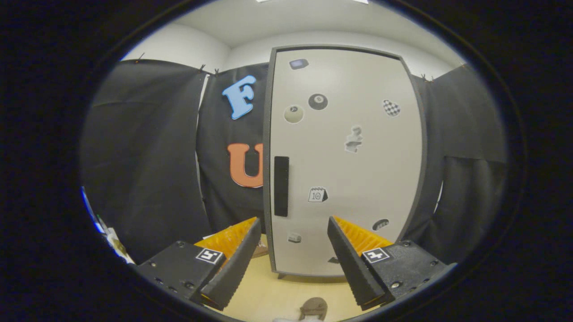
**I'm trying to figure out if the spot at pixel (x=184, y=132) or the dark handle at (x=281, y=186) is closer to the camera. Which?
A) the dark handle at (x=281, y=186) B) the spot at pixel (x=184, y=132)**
A

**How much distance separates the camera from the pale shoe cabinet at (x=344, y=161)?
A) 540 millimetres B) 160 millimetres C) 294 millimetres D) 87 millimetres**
C

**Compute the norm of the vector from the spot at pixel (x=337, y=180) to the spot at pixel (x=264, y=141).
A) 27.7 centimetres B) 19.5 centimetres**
B

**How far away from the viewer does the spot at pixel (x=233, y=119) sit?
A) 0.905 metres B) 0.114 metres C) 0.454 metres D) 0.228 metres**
A

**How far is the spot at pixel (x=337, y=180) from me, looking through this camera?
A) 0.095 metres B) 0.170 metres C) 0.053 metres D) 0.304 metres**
D

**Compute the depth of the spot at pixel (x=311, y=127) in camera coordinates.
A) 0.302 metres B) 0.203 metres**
A

